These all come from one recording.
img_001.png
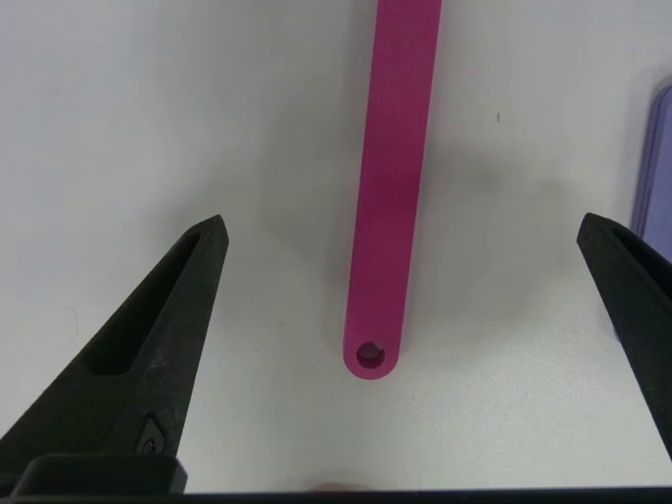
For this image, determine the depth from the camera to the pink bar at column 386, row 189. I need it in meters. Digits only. 0.132
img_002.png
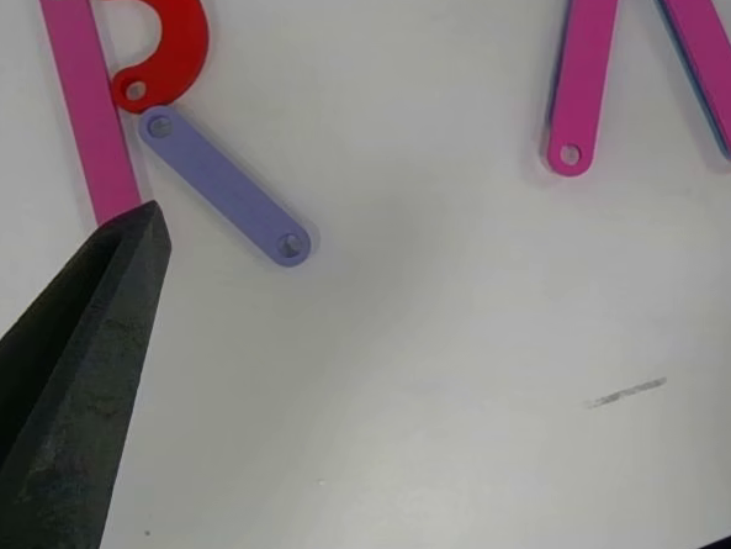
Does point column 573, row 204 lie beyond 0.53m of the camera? no
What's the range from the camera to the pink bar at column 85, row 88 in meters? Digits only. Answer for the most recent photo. 0.330
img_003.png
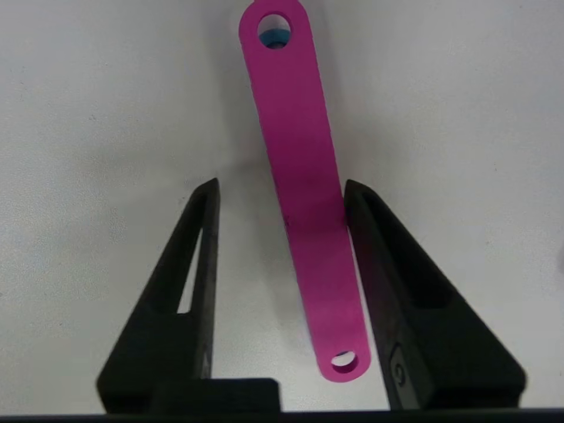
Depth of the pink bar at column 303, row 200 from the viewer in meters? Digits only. 0.115
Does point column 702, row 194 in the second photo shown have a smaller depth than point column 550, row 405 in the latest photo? no
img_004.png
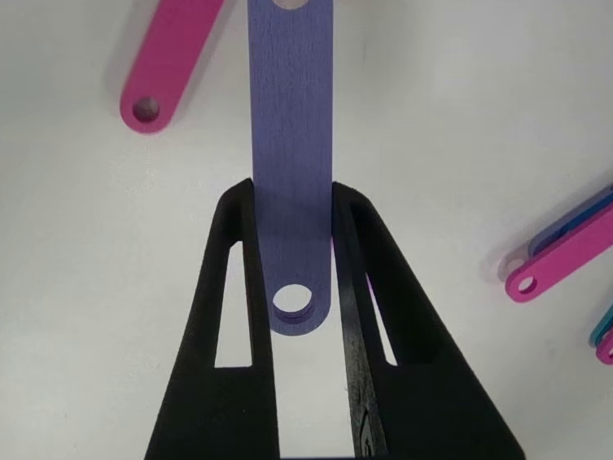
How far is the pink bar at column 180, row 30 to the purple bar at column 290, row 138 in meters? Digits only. 0.072
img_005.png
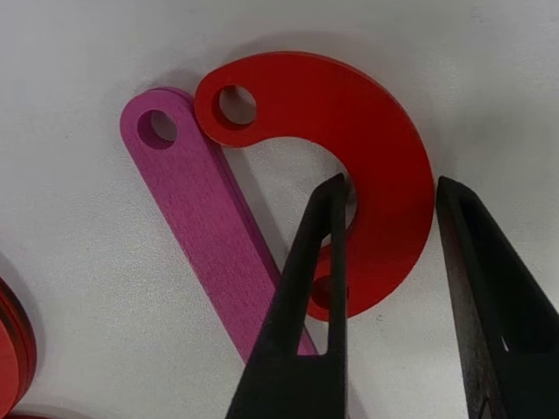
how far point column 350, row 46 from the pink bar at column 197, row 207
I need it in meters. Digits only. 0.046
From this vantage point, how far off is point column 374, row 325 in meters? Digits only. 0.122
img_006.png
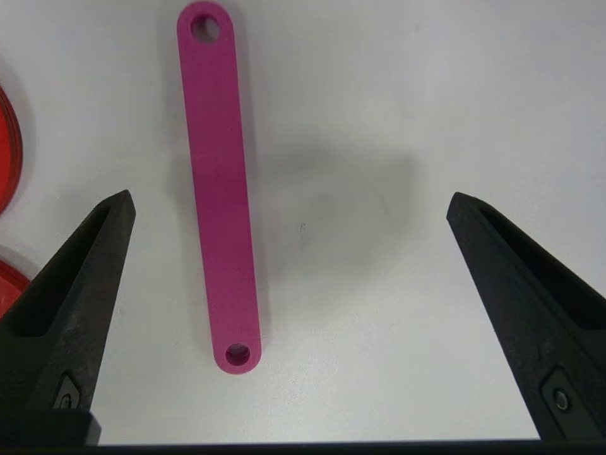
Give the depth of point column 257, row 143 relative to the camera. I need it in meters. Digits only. 0.143
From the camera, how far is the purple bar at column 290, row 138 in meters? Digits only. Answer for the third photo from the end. 0.119
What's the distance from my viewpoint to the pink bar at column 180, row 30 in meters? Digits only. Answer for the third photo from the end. 0.164
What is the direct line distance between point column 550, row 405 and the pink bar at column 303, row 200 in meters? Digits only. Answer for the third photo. 0.151
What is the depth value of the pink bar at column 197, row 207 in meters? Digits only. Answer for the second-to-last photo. 0.111
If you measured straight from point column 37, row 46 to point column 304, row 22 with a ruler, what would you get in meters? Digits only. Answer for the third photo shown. 0.079
